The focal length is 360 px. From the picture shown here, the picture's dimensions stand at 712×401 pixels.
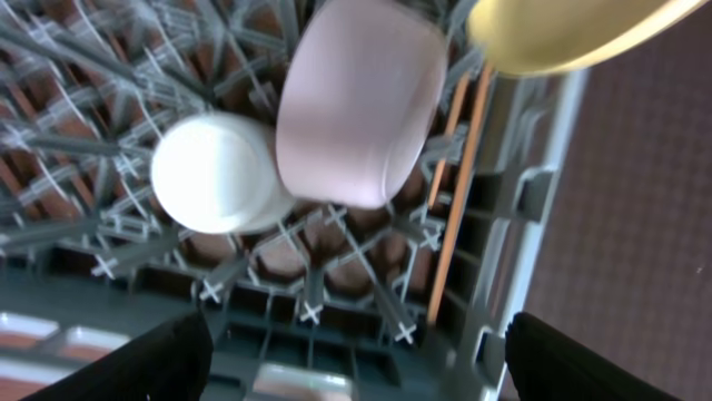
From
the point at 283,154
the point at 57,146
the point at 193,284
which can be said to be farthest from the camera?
the point at 193,284

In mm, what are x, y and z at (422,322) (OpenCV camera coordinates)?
(49, 94, 280)

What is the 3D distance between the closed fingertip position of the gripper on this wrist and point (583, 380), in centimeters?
5.2

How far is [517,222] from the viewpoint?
20.7 cm

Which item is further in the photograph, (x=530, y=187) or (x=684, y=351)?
(x=684, y=351)

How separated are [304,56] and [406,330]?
0.481 ft

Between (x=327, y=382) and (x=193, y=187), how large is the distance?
0.467 ft

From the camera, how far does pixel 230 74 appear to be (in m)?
0.255

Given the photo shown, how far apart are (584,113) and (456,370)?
0.749ft

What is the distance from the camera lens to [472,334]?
8.88 inches

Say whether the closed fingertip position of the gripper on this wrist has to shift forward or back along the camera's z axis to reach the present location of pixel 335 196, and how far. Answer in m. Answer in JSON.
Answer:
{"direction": "forward", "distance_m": 0.085}

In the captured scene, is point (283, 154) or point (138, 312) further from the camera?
point (138, 312)

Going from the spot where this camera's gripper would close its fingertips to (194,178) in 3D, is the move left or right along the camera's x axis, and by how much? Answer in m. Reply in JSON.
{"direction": "left", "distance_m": 0.074}

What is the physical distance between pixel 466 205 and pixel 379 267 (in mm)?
83

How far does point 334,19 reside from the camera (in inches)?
5.90

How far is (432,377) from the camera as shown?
24.9cm

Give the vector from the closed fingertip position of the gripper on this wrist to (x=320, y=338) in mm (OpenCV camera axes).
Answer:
(-28, 69, 174)

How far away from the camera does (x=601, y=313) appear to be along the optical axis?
0.306 meters

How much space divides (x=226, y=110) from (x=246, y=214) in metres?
0.126

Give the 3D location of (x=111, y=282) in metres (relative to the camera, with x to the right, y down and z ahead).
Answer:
(-0.177, 0.058, 0.256)

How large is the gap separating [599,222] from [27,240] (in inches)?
15.49

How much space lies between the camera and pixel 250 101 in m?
0.264

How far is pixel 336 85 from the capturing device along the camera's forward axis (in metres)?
0.148

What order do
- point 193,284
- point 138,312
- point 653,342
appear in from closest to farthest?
point 138,312 → point 193,284 → point 653,342

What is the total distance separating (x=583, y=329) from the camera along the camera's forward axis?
0.305 metres

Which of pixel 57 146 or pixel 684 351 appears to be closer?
pixel 57 146

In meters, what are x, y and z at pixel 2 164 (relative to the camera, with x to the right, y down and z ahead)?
(-0.252, -0.026, 0.253)
